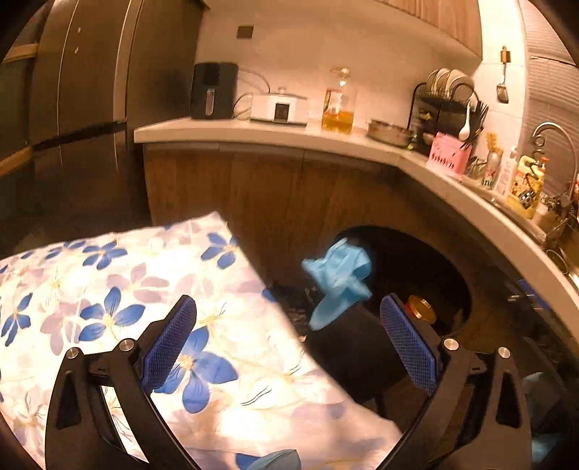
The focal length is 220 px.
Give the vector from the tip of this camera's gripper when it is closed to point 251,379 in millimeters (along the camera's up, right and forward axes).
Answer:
(-111, -37, 62)

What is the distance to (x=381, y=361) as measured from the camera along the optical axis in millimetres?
209

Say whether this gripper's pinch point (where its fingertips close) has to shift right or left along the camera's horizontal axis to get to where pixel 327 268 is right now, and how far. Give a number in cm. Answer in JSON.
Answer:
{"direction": "right", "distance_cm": 3.5}

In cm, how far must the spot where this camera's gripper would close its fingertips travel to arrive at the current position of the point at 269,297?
18.7

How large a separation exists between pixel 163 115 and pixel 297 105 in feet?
1.98

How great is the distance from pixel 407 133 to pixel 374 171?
457 millimetres

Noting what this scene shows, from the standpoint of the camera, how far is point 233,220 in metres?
0.85

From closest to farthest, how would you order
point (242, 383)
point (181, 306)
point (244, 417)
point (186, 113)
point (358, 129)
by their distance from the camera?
point (181, 306) → point (244, 417) → point (242, 383) → point (186, 113) → point (358, 129)

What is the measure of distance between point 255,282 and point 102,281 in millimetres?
243

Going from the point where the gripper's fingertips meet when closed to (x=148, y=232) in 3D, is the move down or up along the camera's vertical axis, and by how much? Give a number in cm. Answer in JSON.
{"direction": "up", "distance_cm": 4.3}

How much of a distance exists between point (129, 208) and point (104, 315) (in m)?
0.65

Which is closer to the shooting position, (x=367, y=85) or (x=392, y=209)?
(x=392, y=209)

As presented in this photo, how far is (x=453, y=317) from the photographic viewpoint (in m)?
0.25

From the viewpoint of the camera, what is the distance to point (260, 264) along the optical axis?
973 millimetres

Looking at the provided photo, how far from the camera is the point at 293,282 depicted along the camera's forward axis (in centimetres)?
104.2

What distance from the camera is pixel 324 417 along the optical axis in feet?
0.54

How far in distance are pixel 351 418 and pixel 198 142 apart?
0.82 m

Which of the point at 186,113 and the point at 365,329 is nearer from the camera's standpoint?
the point at 365,329

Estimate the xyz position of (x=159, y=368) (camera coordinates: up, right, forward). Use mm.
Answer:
(-50, -48, 63)

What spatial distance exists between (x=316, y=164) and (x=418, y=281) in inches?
20.93

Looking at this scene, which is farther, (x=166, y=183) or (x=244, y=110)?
(x=244, y=110)

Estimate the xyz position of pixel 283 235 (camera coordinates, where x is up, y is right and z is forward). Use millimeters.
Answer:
(5, -18, 890)

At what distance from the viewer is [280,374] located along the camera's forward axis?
0.679ft

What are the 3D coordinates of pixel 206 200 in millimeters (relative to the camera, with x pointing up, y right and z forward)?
(135, -310, 801)

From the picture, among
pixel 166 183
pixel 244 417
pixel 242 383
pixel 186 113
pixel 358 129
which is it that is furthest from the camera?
pixel 358 129

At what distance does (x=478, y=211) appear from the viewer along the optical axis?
1.103 ft

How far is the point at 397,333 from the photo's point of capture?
0.09 m
